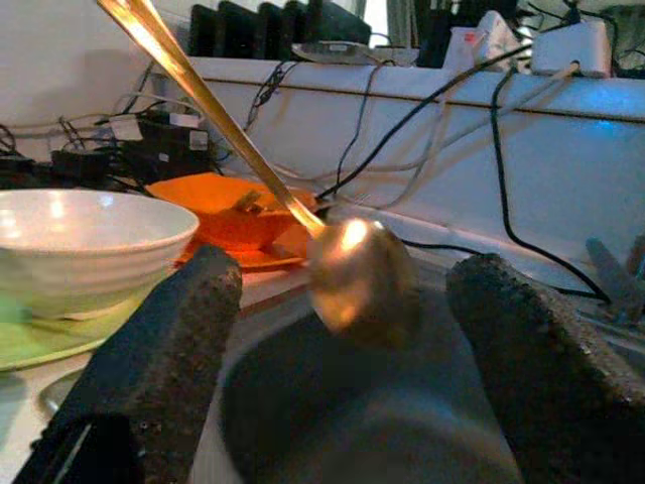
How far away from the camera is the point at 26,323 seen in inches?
9.87

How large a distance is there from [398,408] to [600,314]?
0.759 ft

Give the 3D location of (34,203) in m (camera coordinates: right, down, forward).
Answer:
(-0.229, -0.028, 0.321)

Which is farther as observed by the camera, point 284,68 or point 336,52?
point 284,68

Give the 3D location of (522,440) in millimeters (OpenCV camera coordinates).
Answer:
(37, 37, 73)

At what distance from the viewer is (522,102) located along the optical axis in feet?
1.38

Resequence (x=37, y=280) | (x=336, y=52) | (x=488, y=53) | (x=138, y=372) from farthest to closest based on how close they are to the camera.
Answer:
(x=336, y=52), (x=488, y=53), (x=37, y=280), (x=138, y=372)

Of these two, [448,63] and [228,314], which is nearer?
[228,314]

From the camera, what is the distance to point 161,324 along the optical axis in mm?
68

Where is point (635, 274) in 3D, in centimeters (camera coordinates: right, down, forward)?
(30.5, 3.6, 39.0)

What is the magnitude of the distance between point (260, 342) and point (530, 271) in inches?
13.16

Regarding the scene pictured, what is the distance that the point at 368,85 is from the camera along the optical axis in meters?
0.55

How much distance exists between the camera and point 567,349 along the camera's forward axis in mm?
66

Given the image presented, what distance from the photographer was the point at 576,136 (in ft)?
1.40

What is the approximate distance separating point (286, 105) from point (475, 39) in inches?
11.74

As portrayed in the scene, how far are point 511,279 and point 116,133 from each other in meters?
0.75

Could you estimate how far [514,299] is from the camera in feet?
0.25

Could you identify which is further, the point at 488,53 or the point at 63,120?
the point at 63,120

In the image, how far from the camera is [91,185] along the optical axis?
21.52 inches

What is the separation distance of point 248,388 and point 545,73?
0.42 m

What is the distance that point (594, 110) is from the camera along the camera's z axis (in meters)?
0.41

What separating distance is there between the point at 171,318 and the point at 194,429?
1.9cm

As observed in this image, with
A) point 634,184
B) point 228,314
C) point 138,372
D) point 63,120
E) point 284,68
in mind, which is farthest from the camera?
point 63,120
